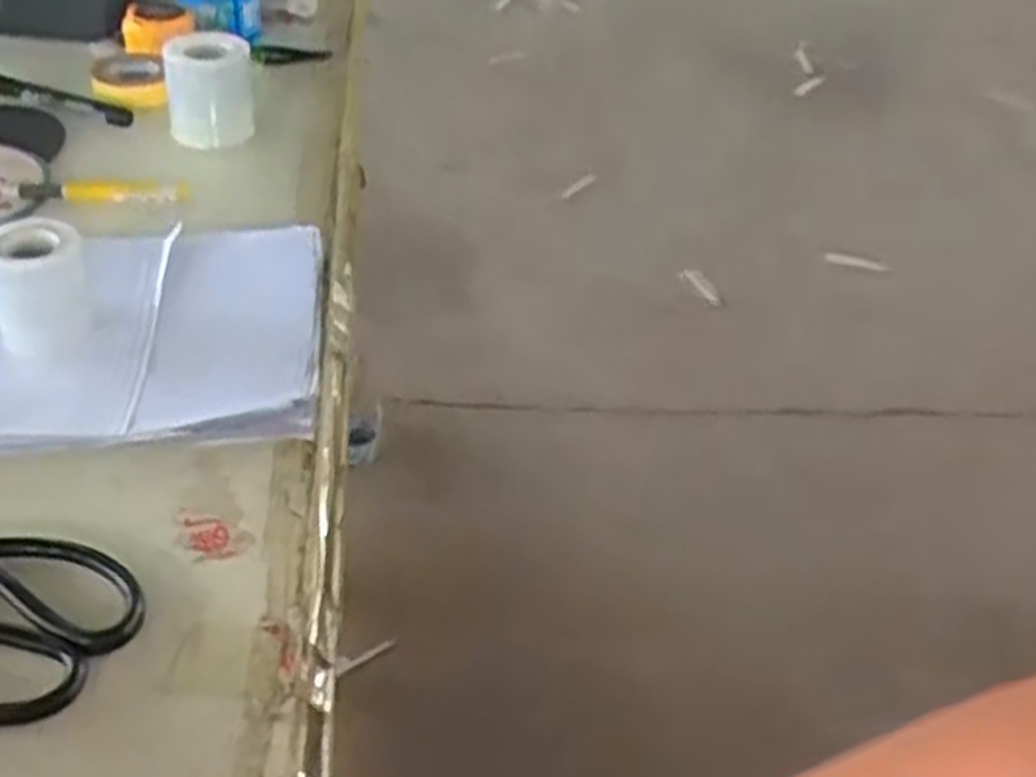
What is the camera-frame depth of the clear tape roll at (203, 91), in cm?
90.8
